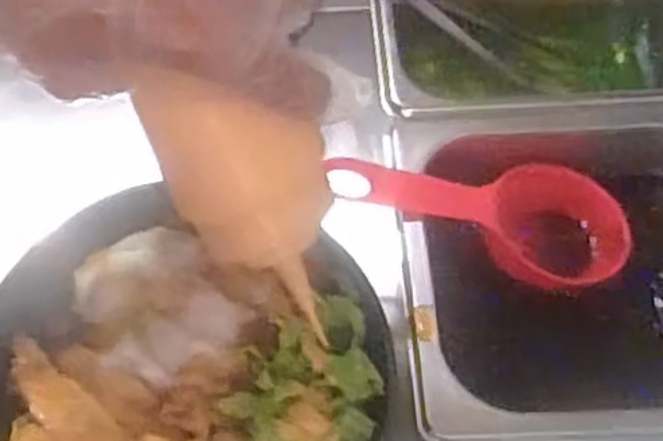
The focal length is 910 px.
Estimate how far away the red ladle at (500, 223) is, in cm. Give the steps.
Edges: (332, 158), (602, 283)
Real size ≈ 14.4 cm
Size in the image = √((602 - 332)² + (283 - 158)²) = 298 px
Distance from the camera = focal length × real size / size in the image = 910 × 14.4 / 298 = 44.0 cm
